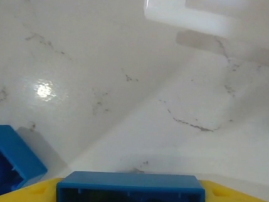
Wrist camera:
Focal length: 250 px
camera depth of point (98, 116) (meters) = 0.123
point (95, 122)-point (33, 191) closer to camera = point (33, 191)
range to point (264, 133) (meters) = 0.113
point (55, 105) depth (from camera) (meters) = 0.127
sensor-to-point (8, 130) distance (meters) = 0.118
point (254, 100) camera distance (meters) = 0.115
